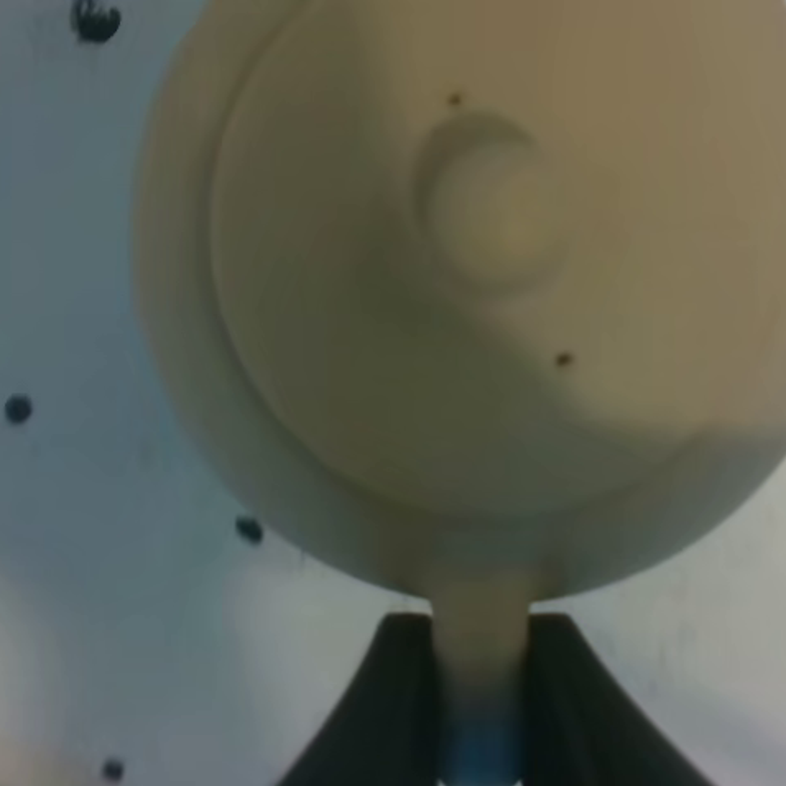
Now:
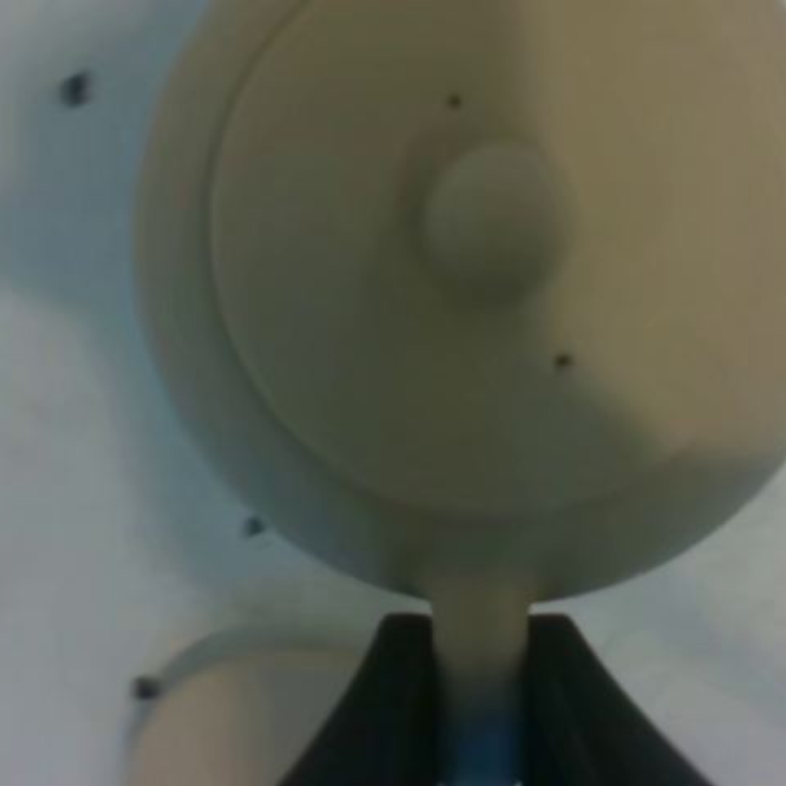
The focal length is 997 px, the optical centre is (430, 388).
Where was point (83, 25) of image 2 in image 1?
out of view
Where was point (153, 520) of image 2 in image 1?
out of view
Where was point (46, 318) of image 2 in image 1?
out of view
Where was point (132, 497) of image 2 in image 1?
out of view
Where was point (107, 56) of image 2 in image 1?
out of view
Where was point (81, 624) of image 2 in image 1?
out of view
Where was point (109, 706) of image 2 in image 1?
out of view
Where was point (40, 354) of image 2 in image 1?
out of view
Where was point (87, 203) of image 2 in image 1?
out of view
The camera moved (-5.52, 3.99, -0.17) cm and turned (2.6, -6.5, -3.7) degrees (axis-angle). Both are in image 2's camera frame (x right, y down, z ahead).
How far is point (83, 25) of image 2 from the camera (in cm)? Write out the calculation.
In image 1: out of view, so can't triangulate
Estimated depth ≈ 22.9 cm
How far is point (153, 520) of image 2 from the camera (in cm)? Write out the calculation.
In image 1: out of view, so can't triangulate
Estimated depth ≈ 26.4 cm
